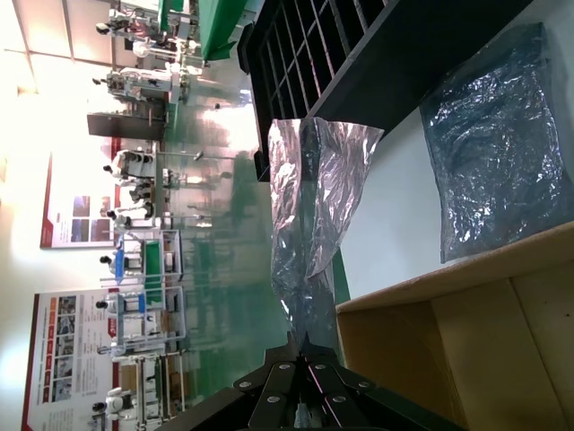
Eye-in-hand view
### Is pixel <567, 324> more than 0.51 metres from where the picture was taken? Reply YES or NO.
NO

### What's the camera depth reading for pixel <17, 74>? Round it. Use a full sentence.
From where the picture was taken, pixel <17, 74> is about 6.5 metres away.

### How far off is pixel <17, 74> from pixel <517, 214>? Round it. Use a full sentence.
Pixel <517, 214> and pixel <17, 74> sit about 8.5 metres from each other.

### Say how far pixel <397, 329> is from pixel <213, 215>. Round it. Use a full sentence.
The real-world distance between pixel <397, 329> and pixel <213, 215> is approximately 4.4 metres.

